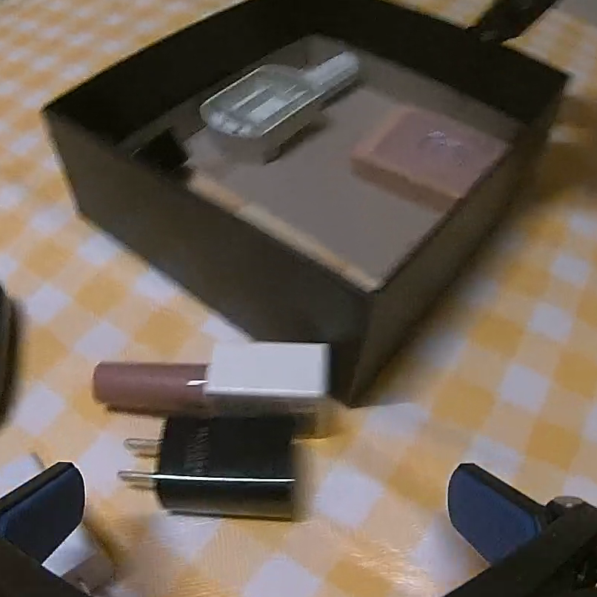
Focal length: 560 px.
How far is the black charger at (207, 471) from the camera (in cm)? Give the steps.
Actual size ≈ 3.2 cm
Opposite edges: (207, 418), (207, 515)
Apparent size = 515 − 418 = 97 px
Depth = focal length × actual size ÷ apparent size = 560 × 3.2 ÷ 97 = 18.5 cm
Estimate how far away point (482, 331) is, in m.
0.226
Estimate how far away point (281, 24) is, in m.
0.308
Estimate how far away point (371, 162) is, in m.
0.270
